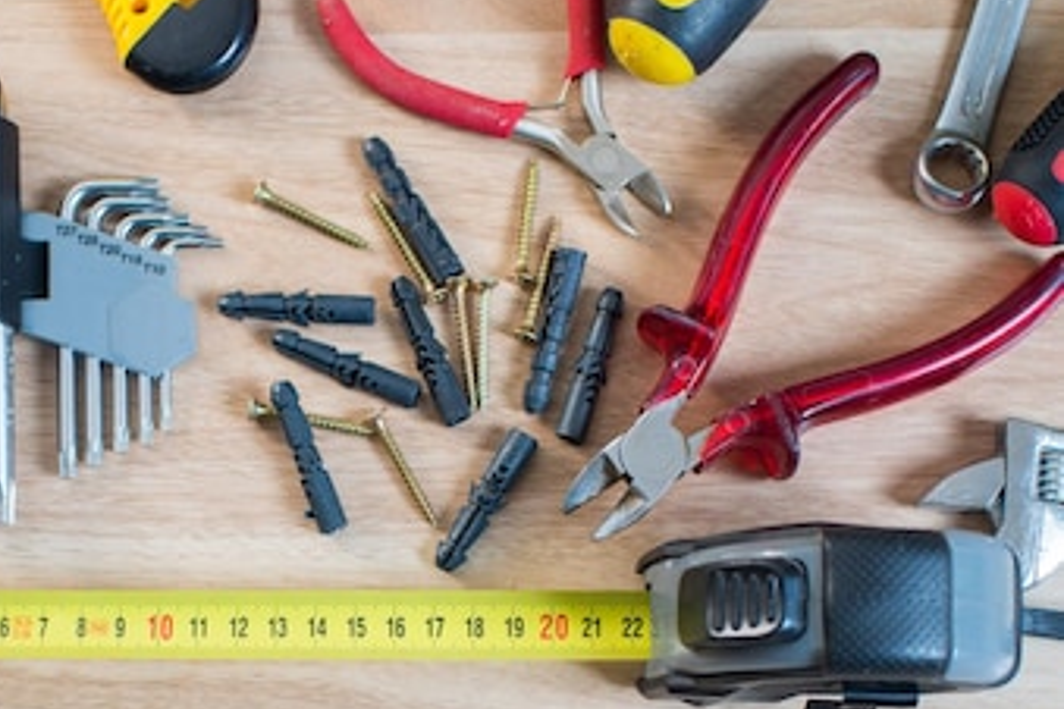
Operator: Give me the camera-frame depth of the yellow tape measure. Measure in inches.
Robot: 26.6 inches
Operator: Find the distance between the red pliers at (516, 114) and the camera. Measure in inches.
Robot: 27.1 inches
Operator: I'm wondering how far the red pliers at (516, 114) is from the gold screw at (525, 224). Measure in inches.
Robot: 1.1 inches
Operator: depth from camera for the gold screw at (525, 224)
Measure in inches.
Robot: 27.3 inches
